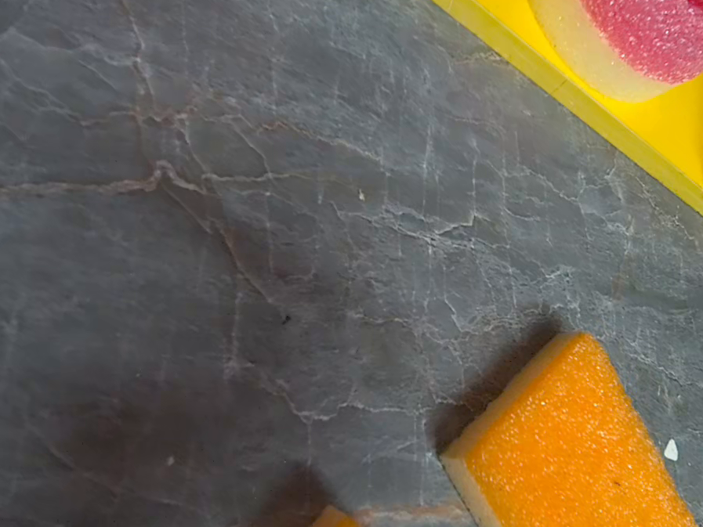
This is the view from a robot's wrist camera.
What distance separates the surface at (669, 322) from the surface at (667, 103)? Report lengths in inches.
3.8 inches
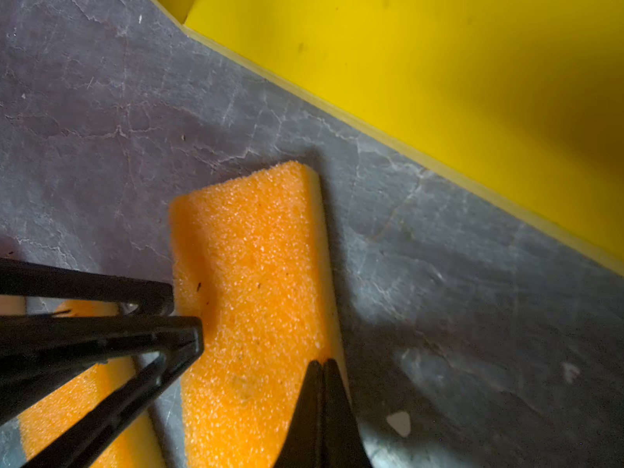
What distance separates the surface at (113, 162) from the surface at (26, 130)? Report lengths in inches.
4.6 inches
